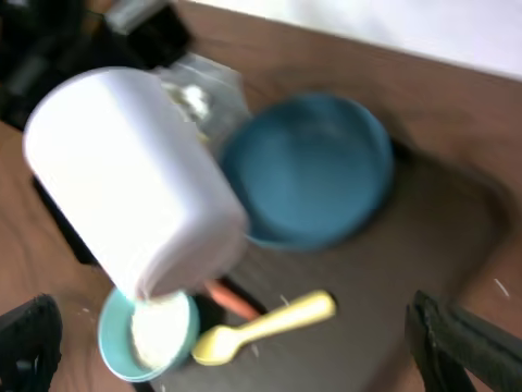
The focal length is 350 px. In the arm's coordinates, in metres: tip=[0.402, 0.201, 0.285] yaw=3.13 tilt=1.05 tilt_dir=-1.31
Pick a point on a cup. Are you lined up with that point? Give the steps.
Cup: pixel (138, 186)
Going straight down, the gripper lands at: (359, 389)
Error right in the picture ≈ -0.036 m
Error up in the picture ≈ 0.051 m
Picture right, in the arm's axes = (cos(yaw), sin(yaw)) = (cos(3.13), sin(3.13)) = (-1.000, 0.012)
Picture up, in the arm's axes = (-sin(yaw), cos(yaw)) = (-0.012, -1.000)
Move = error right × picture right + error up × picture up = -0.036 × (-1.000, 0.012) + 0.051 × (-0.012, -1.000) = (0.035, -0.051) m
Target = tip + move = (0.402, 0.201) + (0.035, -0.051) = (0.437, 0.150) m
Length of the move = √(0.035² + (-0.051)²) = 0.062 m
Lined up (within 0.02 m)? 0.062 ≥ 0.02, so no
